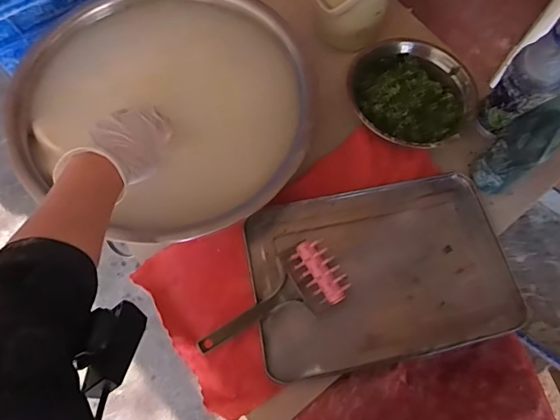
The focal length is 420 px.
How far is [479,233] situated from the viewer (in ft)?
1.891

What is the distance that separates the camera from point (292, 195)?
60.7 centimetres

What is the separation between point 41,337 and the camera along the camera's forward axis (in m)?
0.280

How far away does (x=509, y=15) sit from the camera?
120.8 centimetres

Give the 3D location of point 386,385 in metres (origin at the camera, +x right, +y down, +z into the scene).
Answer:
(0.135, 0.223, 0.523)

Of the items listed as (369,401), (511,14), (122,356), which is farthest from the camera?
(511,14)

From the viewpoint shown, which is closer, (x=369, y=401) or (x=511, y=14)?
(x=369, y=401)

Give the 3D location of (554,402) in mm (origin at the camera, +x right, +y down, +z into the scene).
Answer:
(806, 566, 1187)

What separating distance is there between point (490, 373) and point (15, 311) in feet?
1.890

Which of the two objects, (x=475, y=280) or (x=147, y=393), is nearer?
(x=475, y=280)

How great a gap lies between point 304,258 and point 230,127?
8.37 inches

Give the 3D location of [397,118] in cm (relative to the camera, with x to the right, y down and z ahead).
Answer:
(17.4, -13.5, 61.0)

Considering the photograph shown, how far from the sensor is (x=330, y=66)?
0.634m

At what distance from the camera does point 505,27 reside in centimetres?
124.7

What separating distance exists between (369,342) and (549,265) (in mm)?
575

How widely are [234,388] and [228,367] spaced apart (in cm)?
2.6

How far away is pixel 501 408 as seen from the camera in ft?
1.739

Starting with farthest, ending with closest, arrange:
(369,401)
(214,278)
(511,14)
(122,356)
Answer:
(511,14) > (214,278) > (369,401) > (122,356)

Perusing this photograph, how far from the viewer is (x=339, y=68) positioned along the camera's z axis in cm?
63.7

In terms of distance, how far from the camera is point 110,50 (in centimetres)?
53.7

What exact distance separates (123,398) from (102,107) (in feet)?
3.150

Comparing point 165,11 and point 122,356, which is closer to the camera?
point 122,356

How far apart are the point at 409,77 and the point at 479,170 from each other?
0.564 feet
